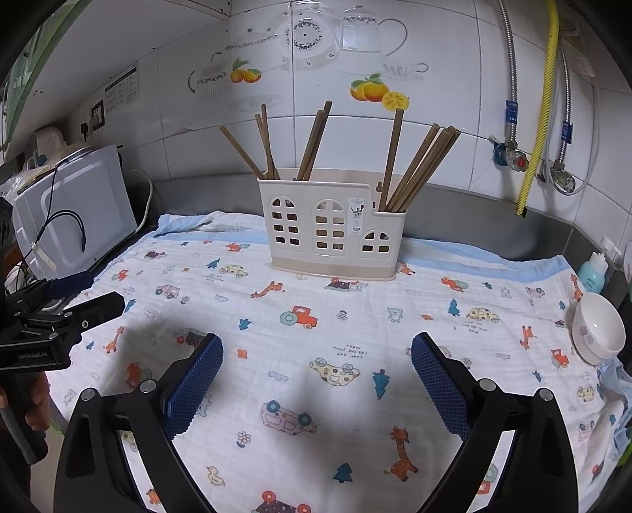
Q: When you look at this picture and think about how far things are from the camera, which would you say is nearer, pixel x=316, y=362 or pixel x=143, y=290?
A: pixel x=316, y=362
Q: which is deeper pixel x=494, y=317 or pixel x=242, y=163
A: pixel x=242, y=163
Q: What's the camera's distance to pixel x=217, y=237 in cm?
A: 45.7
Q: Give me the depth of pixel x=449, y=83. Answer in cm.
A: 27.0
